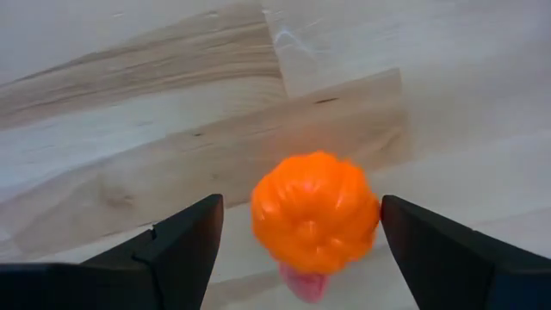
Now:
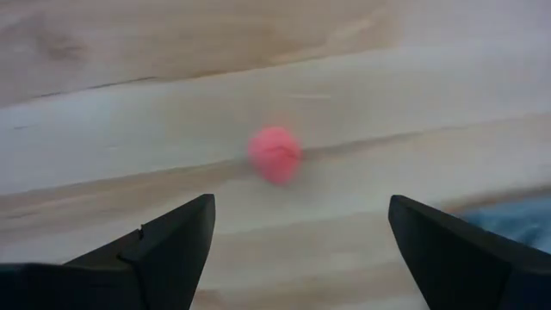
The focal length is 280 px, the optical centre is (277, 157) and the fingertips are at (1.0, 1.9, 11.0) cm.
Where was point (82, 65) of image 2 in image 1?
[133, 211]
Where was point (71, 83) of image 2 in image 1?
[124, 224]
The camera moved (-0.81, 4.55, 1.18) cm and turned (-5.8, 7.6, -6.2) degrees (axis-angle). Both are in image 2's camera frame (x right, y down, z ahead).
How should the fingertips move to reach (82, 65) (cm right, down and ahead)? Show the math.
Match in image 1: (133, 211)
Lens distortion: small
With the camera's turn undone = (133, 211) rotated by (5.8, -7.6, 6.2) degrees = (81, 166)
Shift in y = 166 − 65 = 101 px
Pixels from centre = 166 − 157 = 9 px
Depth = (focal length × move down − pixels from centre × move ahead) ÷ shift = (280 × 4.55 − 9 × 1.18) ÷ 101 = (1274 − 10.62) ÷ 101 = 1263.38 ÷ 101 = 12.5 cm
Right of the camera ≈ -8.9 cm
Down from the camera ≈ -4.2 cm
From the fingertips = (right, down, depth) − fingertips = (-8.9, -4.2, 12.5) − (1.0, 1.9, 11.0) = (-9.9, -6.1, 1.5) cm
If I closed now, would that point be between the fingertips? no
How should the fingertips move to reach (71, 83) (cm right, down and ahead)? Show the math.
Match in image 1: (124, 224)
Lens distortion: small
With the camera's turn undone = (124, 224) rotated by (5.8, -7.6, 6.2) degrees = (69, 179)
Shift in y = 179 − 83 = 96 px
Pixels from centre = 179 − 157 = 22 px
Depth = (focal length × move down − pixels from centre × move ahead) ÷ shift = (280 × 4.55 − 22 × 1.18) ÷ 96 = (1274 − 25.96) ÷ 96 = 1248.04 ÷ 96 = 13.0 cm
Right of the camera ≈ -9.8 cm
Down from the camera ≈ -3.4 cm
From the fingertips = (right, down, depth) − fingertips = (-9.8, -3.4, 13.0) − (1.0, 1.9, 11.0) = (-10.8, -5.3, 2.0) cm
If I closed now, would that point be between the fingertips? no
